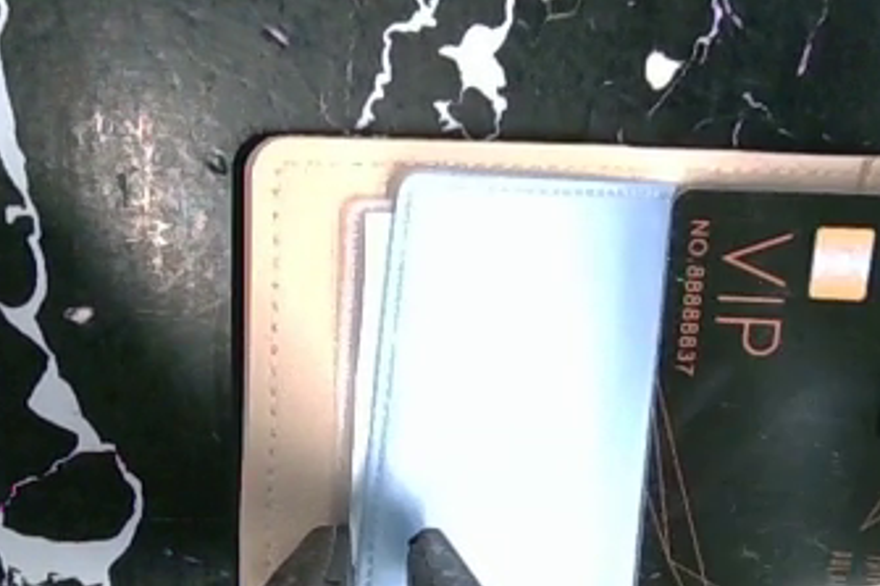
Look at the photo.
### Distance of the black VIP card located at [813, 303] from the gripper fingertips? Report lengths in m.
0.077

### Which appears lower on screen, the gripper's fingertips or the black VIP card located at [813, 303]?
the gripper's fingertips

